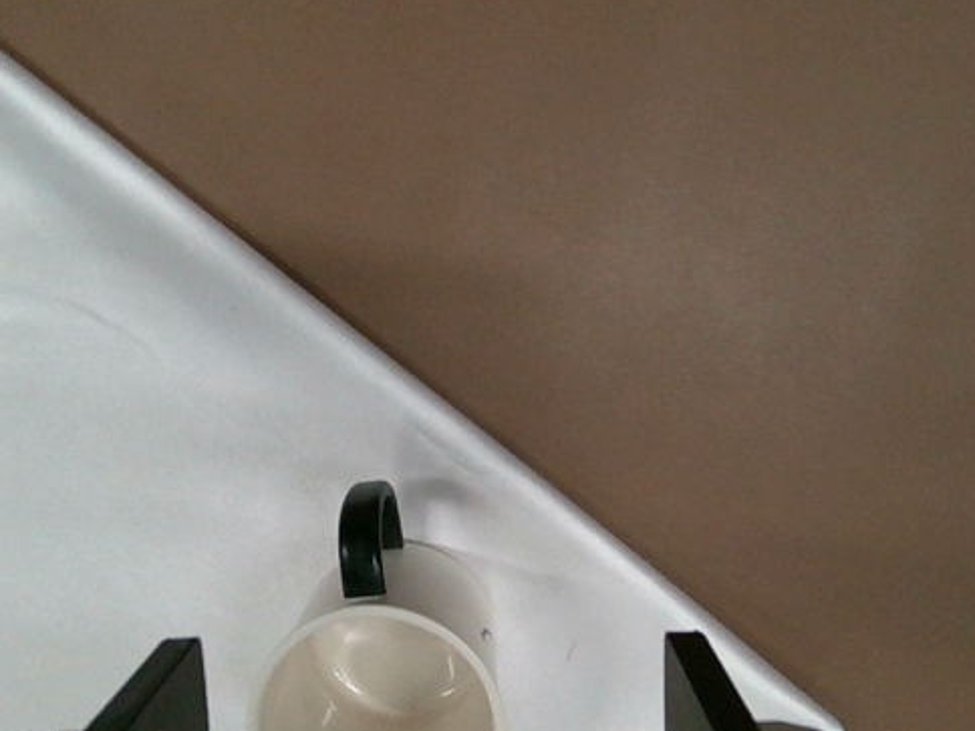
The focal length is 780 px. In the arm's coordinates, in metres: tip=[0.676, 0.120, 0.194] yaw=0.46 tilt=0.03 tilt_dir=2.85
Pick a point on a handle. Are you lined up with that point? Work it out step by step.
Handle: pixel (369, 514)
Where the gripper would land: (469, 453)
Offset right in the image ~ -0.035 m
Offset up in the image ~ -0.010 m
Image right, in the arm's axes = (cos(yaw), sin(yaw)) = (cos(0.46), sin(0.46)) = (0.896, 0.444)
Image up, in the arm's axes = (-sin(yaw), cos(yaw)) = (-0.444, 0.896)
Move = offset right * image right + offset up * image up = -0.035 * (0.896, 0.444) + (-0.010) * (-0.444, 0.896) = (-0.027, -0.025) m
Goal = tip + move = (0.676, 0.120) + (-0.027, -0.025) = (0.649, 0.095) m
Length of the move = sqrt((-0.027)**2 + (-0.025)**2) = 0.037 m
Lined up (within 0.02 m)? 0.037 >= 0.02, so no
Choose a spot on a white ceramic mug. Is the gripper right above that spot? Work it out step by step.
White ceramic mug: pixel (377, 721)
Where the gripper would land: (469, 453)
Offset right in the image ~ -0.044 m
Offset up in the image ~ -0.125 m
Image right, in the arm's axes = (cos(yaw), sin(yaw)) = (cos(0.46), sin(0.46)) = (0.896, 0.444)
Image up, in the arm's axes = (-sin(yaw), cos(yaw)) = (-0.444, 0.896)
Move = offset right * image right + offset up * image up = -0.044 * (0.896, 0.444) + (-0.125) * (-0.444, 0.896) = (0.016, -0.132) m
Goal = tip + move = (0.676, 0.120) + (0.016, -0.132) = (0.692, -0.012) m
Length of the move = sqrt(0.016**2 + (-0.132)**2) = 0.133 m
Lined up (within 0.02 m)? 0.133 >= 0.02, so no
